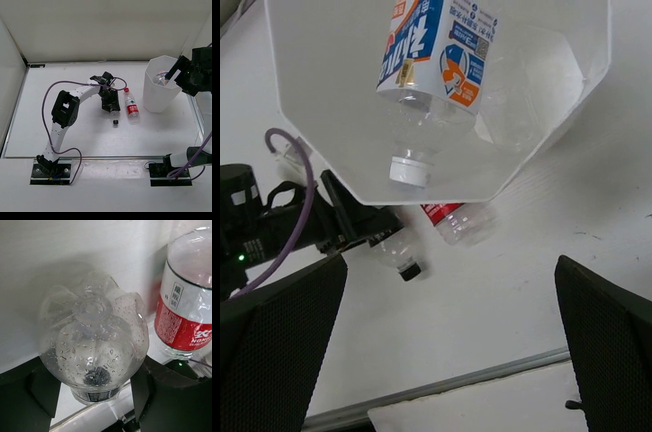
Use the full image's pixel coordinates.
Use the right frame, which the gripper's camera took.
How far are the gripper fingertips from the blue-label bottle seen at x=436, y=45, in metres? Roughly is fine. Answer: 0.14 m.
